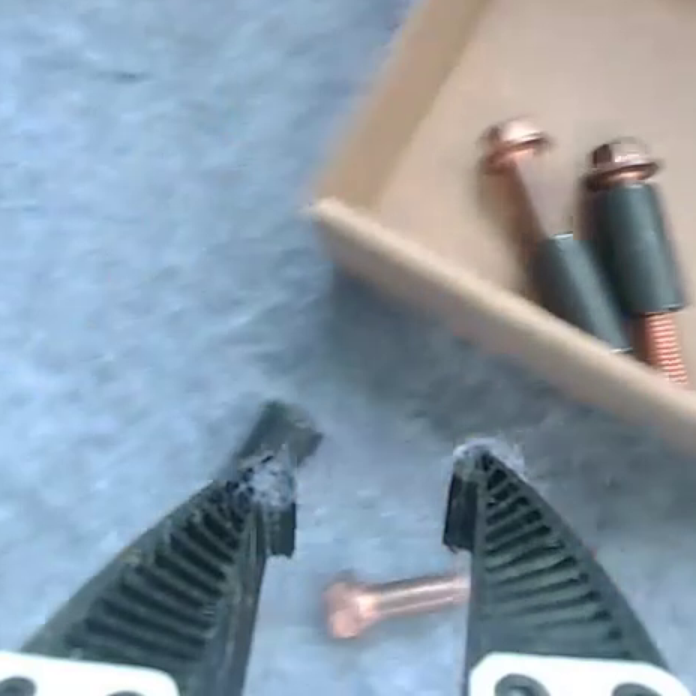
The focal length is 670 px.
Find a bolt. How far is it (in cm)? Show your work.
Position in the image: (357, 605)
Endpoints: (326, 606), (446, 606)
Size in the image = 446 - 326 = 120 px
Real size ≈ 3.2 cm
Distance = focal length · real size / size in the image = 670 · 3.2 / 120 = 17.9 cm
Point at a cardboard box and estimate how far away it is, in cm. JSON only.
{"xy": [690, 65], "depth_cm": 20.0}
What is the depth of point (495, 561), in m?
0.094
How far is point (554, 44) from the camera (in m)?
0.205
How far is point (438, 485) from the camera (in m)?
0.192
